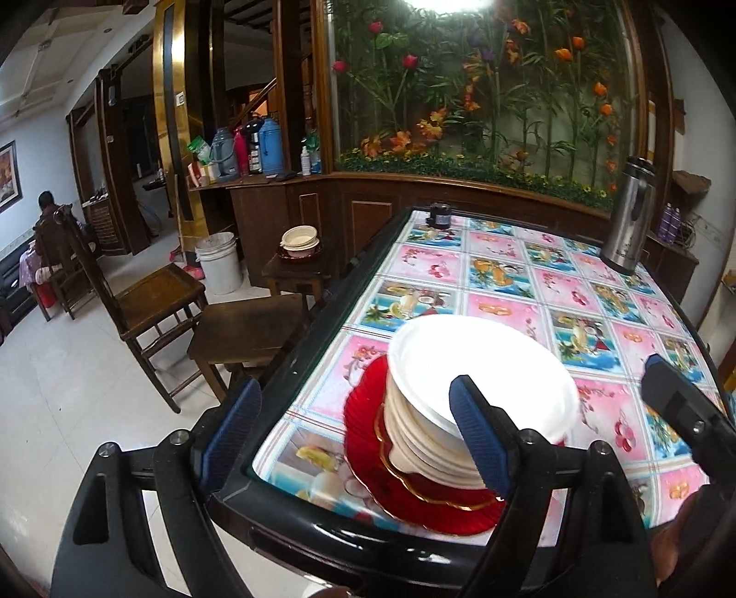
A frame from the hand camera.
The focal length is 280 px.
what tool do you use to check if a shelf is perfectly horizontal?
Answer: a spirit level
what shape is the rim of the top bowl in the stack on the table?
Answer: the rim of the top bowl is round.
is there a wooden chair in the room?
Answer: yes, there's a wooden chair on the left side of the room.
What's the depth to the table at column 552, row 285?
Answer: Approximately 44.5 cm
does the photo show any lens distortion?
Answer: yes, it has a wide fisheye look with curved lines and dark corners.
